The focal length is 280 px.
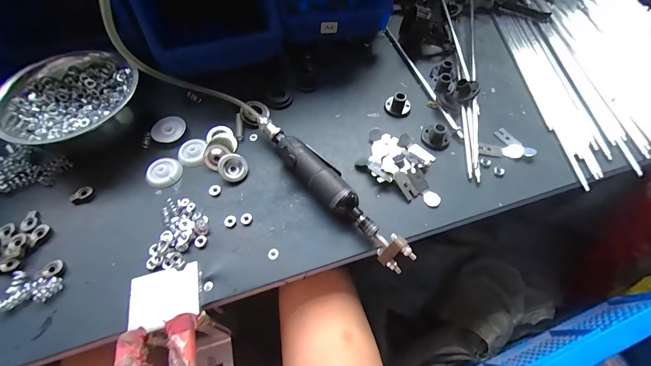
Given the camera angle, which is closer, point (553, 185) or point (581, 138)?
point (553, 185)

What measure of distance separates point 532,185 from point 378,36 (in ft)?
1.242

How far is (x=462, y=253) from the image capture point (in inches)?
25.36

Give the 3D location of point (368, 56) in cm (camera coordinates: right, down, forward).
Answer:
(8.3, -24.2, 53.4)

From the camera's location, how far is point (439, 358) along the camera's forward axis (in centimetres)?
58.4

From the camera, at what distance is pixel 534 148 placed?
1.363 ft

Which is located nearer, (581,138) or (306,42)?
(581,138)

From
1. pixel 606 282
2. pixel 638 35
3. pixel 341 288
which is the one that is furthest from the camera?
pixel 606 282

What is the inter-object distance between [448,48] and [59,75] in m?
0.656

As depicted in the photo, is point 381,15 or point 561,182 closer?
point 561,182

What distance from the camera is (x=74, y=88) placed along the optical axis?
1.330 feet

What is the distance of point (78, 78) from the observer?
40.6 cm

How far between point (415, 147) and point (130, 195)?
16.43 inches

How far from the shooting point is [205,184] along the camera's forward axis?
393 millimetres

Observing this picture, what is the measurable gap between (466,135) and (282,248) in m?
0.325

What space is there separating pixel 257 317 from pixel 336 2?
1.979 ft

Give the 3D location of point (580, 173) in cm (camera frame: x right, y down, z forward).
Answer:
(36.9, -1.4, 40.4)

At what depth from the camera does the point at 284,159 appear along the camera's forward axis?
1.212 feet

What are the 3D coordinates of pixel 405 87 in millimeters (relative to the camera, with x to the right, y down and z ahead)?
(141, -169, 492)

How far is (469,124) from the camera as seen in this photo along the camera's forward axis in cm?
43.9

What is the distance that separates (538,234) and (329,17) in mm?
919

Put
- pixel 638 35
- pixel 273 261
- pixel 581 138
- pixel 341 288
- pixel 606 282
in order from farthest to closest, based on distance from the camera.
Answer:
1. pixel 606 282
2. pixel 638 35
3. pixel 581 138
4. pixel 341 288
5. pixel 273 261

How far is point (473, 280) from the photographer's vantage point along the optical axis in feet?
2.041
